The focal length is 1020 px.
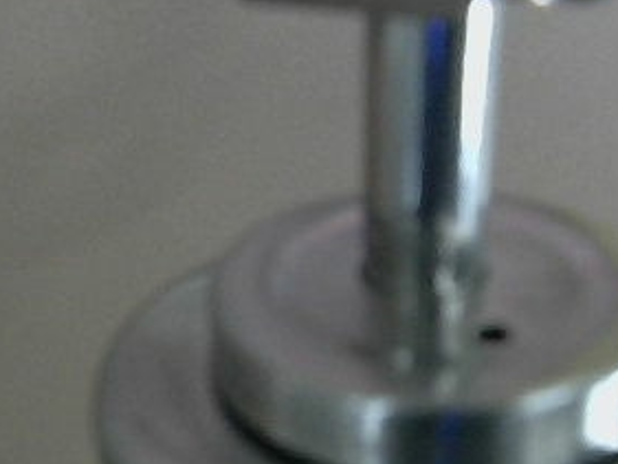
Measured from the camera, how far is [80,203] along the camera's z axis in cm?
25.9

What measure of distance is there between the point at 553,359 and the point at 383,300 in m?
0.023

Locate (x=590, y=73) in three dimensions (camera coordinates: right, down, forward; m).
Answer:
(0.101, -0.057, 0.371)

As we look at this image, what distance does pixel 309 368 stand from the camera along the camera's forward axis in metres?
0.120

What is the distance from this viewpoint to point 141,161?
10.43 inches

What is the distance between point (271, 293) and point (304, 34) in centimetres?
15.3

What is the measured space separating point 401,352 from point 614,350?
1.15 inches

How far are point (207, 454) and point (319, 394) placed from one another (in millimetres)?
18

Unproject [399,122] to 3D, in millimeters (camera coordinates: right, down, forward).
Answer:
(11, -13, 123)

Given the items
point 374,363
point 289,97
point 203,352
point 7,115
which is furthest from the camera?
point 289,97

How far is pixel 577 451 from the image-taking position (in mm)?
121

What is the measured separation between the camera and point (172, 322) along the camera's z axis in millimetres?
156

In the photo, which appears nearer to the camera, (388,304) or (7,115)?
(388,304)

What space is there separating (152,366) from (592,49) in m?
0.266

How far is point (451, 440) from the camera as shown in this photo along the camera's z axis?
11.4 centimetres

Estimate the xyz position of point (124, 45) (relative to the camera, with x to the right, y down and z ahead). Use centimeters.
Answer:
(-4.4, -4.4, 24.5)

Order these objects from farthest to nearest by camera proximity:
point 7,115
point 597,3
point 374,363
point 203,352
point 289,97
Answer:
point 597,3
point 289,97
point 7,115
point 203,352
point 374,363

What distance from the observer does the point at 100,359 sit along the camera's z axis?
29.1 centimetres

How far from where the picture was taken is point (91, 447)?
0.307 m

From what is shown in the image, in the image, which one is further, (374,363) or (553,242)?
(553,242)

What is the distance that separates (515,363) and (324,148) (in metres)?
0.188

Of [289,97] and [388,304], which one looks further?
[289,97]

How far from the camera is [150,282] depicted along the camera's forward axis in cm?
28.8
